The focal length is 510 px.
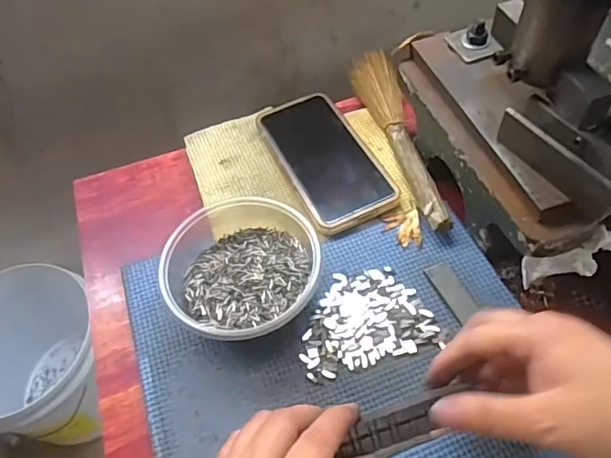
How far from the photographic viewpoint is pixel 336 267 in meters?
0.407

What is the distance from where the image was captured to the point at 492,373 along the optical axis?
1.037 feet

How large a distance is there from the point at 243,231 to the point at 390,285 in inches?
4.91

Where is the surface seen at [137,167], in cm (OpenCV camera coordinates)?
(-16.6, -6.1, 50.8)

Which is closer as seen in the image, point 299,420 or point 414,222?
point 299,420

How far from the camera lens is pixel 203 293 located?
15.04 inches

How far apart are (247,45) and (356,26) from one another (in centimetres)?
13.9

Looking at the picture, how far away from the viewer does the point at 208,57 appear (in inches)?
25.27

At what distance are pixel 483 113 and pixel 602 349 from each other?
0.656 feet

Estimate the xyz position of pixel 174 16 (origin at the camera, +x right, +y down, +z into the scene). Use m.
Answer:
(-0.153, -0.249, 0.600)

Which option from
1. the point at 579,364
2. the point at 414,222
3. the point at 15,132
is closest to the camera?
the point at 579,364

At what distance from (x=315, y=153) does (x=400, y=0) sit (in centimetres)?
27.9

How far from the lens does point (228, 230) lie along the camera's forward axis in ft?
1.374

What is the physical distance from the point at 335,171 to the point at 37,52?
41.0 cm

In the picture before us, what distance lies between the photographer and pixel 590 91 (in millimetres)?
316

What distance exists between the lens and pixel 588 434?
241 mm

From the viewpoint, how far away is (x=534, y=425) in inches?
9.81

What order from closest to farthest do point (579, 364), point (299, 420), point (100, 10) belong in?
1. point (579, 364)
2. point (299, 420)
3. point (100, 10)

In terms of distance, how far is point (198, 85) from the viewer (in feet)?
2.201

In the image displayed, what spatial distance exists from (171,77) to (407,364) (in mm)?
487

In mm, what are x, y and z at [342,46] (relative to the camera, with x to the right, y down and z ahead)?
(48, -235, 658)

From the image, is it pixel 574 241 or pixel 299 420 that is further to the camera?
pixel 574 241

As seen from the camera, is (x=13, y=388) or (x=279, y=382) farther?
(x=13, y=388)
